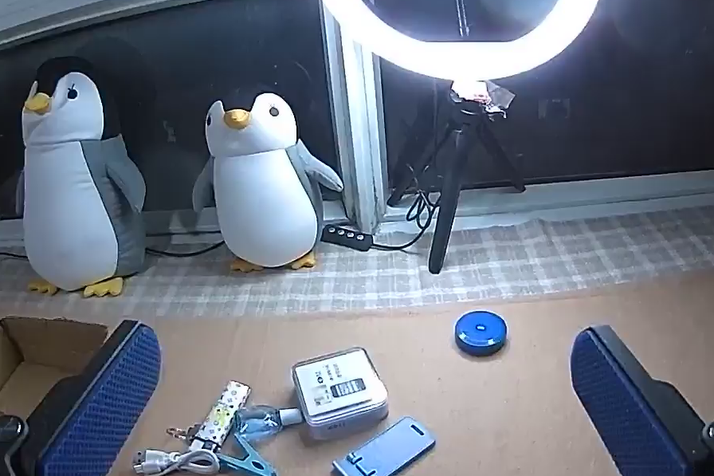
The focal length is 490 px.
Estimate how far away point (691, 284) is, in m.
0.465
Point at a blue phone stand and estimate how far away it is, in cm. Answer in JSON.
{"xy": [383, 454], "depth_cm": 34.1}
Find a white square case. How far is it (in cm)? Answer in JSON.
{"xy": [340, 391], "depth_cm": 38.1}
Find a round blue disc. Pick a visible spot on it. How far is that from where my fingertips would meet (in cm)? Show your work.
Where the fingertips would meet: at (368, 319), depth ≈ 12.9 cm
Round blue disc: at (480, 333), depth ≈ 43.9 cm
Ahead = object depth − fingertip depth = 43.9 − 12.9 = 31.0 cm
Right of the fingertips ≈ 10.8 cm
Down from the fingertips ≈ 10.4 cm
Total distance = √(ahead² + right² + down²) = √(31.0² + 10.8² + 10.4²) = 34.4 cm
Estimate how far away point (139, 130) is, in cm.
64.0
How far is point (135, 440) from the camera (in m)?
0.359
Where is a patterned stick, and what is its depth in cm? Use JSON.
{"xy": [225, 415], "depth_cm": 37.6}
